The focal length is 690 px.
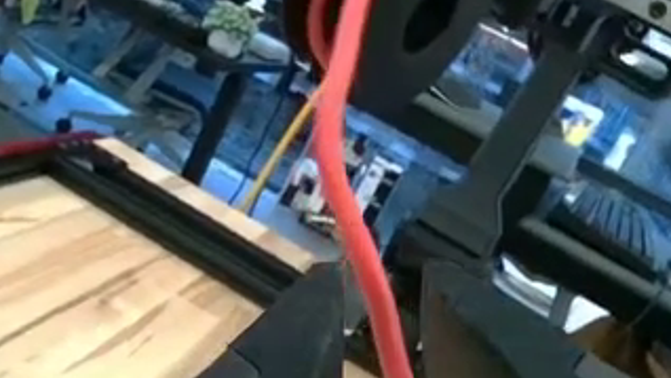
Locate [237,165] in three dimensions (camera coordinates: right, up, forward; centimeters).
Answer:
(-50.2, 11.9, 344.3)

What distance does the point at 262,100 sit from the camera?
333.5 centimetres

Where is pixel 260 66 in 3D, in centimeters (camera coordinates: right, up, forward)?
(-23.4, 37.8, 208.9)

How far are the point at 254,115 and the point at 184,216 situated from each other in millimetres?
2725

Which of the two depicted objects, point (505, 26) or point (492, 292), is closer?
point (492, 292)

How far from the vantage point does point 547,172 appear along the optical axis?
94.6cm

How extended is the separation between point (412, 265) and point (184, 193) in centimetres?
31.9

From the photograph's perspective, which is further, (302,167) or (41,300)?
(302,167)

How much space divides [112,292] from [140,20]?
4.999 ft

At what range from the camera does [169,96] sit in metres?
2.887

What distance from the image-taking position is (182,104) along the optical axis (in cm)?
288.2

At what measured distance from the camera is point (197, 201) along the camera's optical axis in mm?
766

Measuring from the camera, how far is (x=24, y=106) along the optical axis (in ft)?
9.952

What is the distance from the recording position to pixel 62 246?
1.798ft

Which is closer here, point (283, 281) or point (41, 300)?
point (41, 300)

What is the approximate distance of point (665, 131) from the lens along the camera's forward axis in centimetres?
336.3

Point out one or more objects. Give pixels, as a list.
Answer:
- red cord [332, 138]

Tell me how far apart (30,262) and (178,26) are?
1.465 meters
